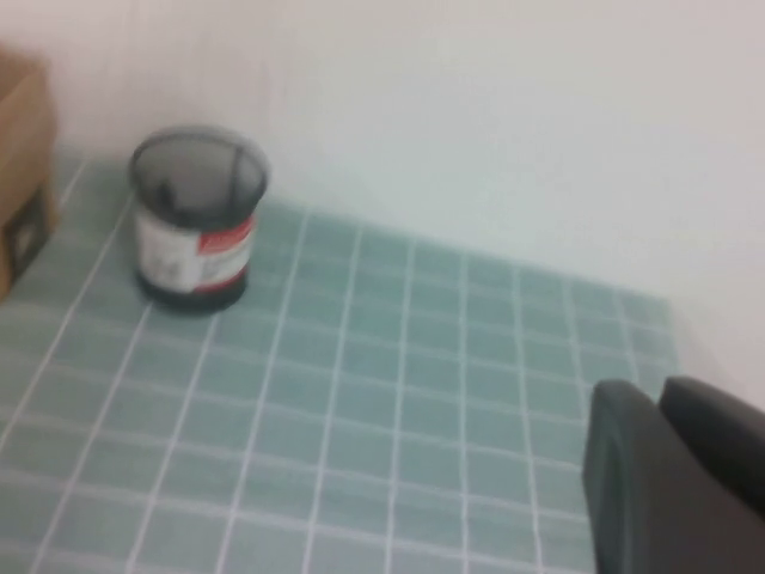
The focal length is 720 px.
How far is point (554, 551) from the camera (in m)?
0.45
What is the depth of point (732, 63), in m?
0.54
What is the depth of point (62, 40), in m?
0.59
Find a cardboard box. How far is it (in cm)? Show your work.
Position in the image: (28, 116)
Endpoints: (28, 56), (28, 266)
Span in pixels = 266 − 56 = 210 px
Physical span ≈ 15.6 cm
Distance from the camera = focal length × physical span ÷ span in pixels = 720 × 15.6 ÷ 210 = 53.5 cm
